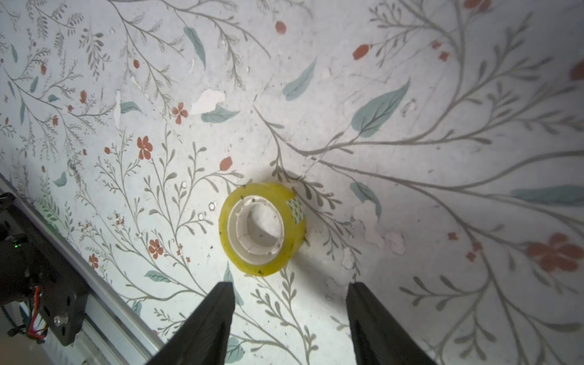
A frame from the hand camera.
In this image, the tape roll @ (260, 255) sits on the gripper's left.
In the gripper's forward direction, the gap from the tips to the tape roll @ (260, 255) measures 24 mm.
